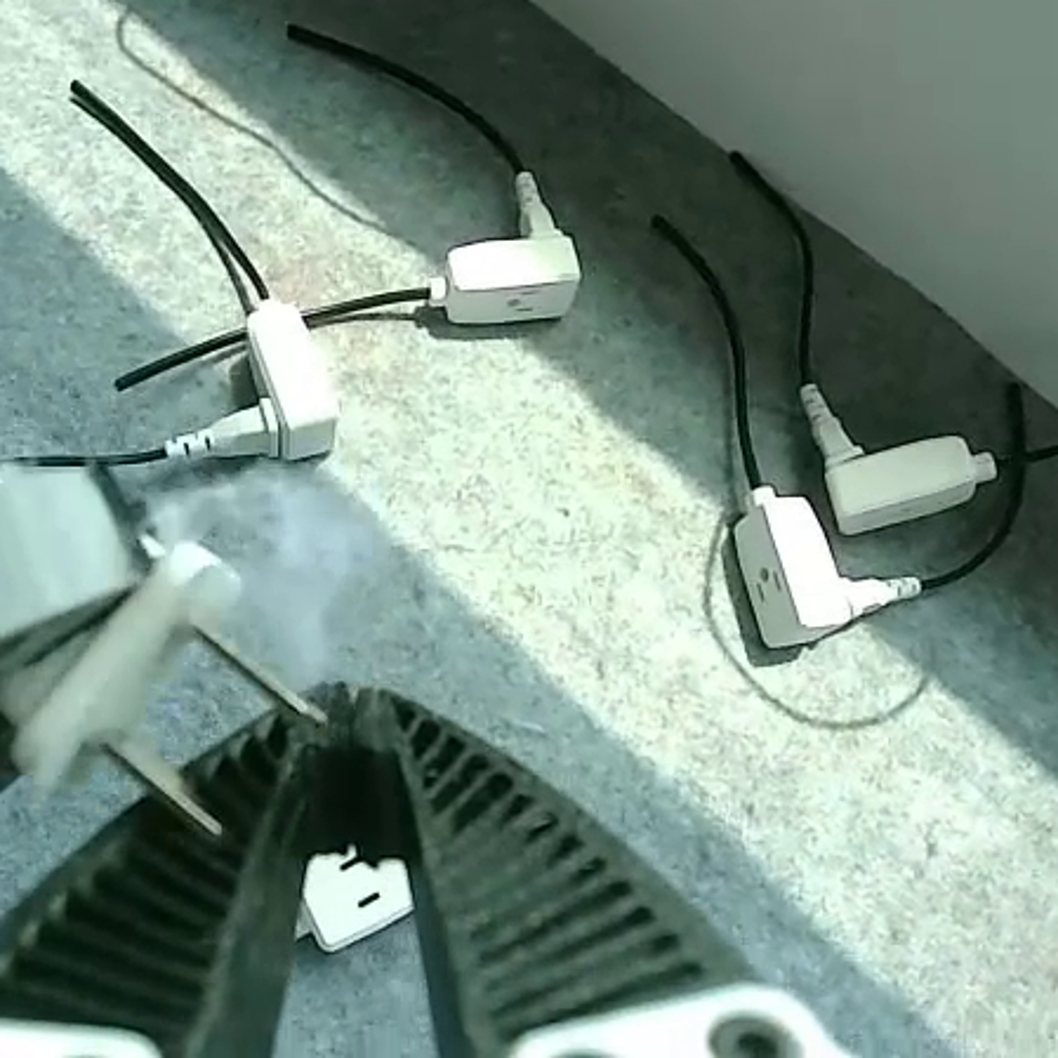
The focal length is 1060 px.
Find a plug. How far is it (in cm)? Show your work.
Location: (799, 592)
Endpoints: (788, 497), (846, 624)
Size in the image = √((846 - 788)² + (624 - 497)²) = 140 px
True size ≈ 4.8 cm
Distance from the camera = focal length × true size / size in the image = 1060 × 4.8 / 140 = 36.3 cm
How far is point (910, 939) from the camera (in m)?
0.354
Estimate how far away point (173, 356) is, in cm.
38.7
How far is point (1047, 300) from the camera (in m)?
0.419
